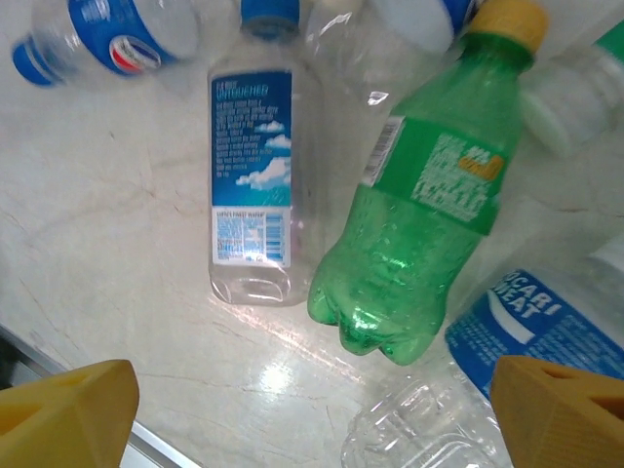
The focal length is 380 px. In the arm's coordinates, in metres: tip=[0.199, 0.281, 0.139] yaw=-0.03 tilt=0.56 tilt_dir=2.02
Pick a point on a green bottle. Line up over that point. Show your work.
Green bottle: at (419, 205)
Going straight down, the gripper lands at: (360, 323)
Offset right in the image ≈ 0.026 m
Offset up in the image ≈ 0.048 m
Image right, in the arm's axes = (cos(yaw), sin(yaw)) = (cos(-0.03), sin(-0.03)) = (1.000, -0.030)
Image up, in the arm's axes = (-sin(yaw), cos(yaw)) = (0.030, 1.000)
Move = offset right × image right + offset up × image up = 0.026 × (1.000, -0.030) + 0.048 × (0.030, 1.000) = (0.027, 0.047) m
Goal = tip + move = (0.199, 0.281) + (0.027, 0.047) = (0.226, 0.328) m
Length of the move = √(0.027² + 0.047²) = 0.054 m
Already lined up (within 0.02 m)? 0.054 ≥ 0.02, so no
